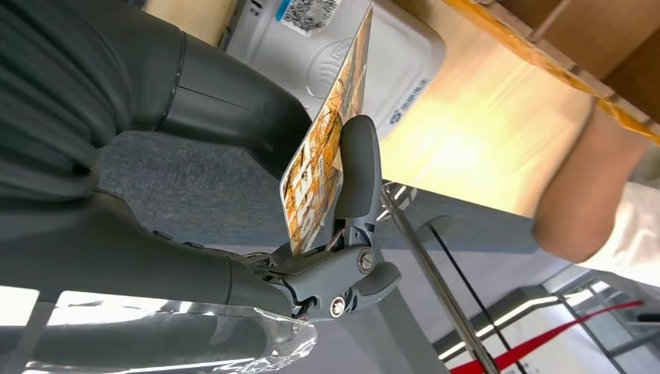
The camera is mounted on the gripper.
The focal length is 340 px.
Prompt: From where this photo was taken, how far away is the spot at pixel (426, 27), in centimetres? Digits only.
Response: 18.8

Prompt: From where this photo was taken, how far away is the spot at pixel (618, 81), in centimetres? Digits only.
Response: 19.0

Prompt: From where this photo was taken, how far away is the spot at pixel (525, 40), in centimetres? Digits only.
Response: 13.4

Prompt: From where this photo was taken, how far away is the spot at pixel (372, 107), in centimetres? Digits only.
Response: 21.5

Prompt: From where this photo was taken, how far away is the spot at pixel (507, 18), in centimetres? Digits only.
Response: 12.7

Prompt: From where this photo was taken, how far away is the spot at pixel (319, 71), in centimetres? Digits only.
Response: 18.4

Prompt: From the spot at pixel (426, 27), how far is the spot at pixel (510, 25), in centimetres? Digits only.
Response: 6.8

